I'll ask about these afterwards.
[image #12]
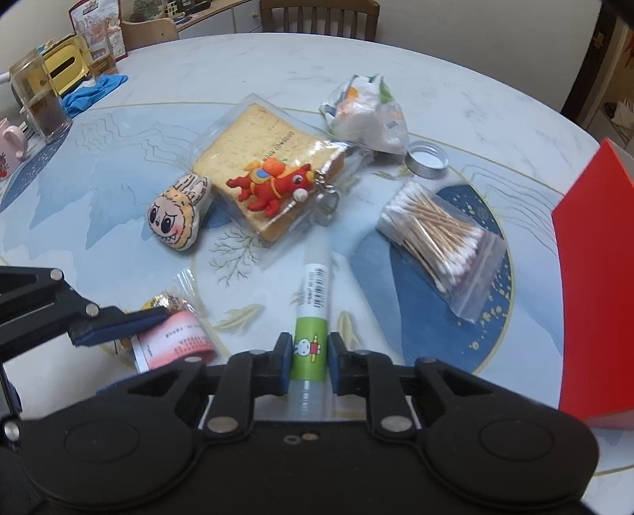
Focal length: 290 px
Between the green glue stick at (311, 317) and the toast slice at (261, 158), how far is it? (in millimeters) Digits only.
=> 118
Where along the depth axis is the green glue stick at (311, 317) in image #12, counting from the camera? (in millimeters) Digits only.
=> 144
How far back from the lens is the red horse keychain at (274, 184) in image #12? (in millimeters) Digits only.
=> 174
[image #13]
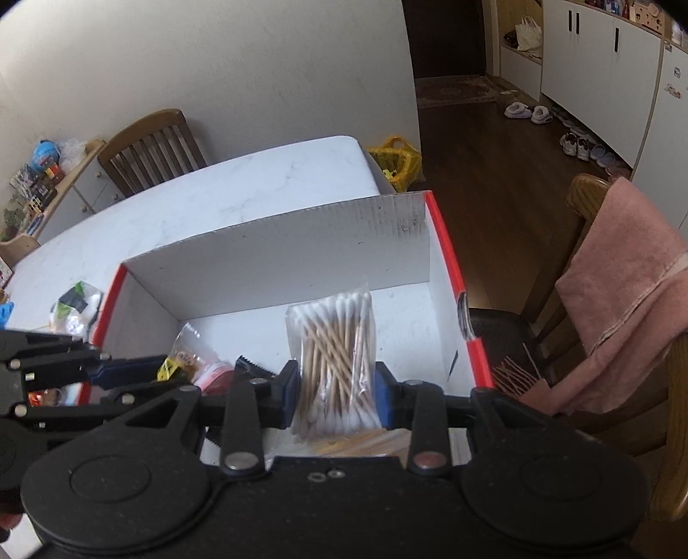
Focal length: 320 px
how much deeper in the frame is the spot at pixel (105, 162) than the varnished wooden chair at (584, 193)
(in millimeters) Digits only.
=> 648
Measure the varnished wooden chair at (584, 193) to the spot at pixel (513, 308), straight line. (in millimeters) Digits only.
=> 776
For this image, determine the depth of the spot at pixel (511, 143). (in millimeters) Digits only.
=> 1566
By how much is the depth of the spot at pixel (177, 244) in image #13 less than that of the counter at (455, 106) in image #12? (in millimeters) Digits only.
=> 67
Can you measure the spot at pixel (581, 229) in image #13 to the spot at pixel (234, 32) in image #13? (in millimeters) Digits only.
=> 1133
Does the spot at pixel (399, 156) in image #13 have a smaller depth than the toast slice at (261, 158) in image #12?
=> no
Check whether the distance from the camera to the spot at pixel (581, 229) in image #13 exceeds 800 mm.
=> no
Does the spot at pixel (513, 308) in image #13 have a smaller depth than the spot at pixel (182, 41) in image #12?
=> no
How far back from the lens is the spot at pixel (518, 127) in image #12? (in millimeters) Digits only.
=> 295
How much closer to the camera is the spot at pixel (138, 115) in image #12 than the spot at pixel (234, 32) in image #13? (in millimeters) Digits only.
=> 455
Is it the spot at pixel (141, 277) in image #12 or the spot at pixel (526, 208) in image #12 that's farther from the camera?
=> spot at pixel (526, 208) in image #12
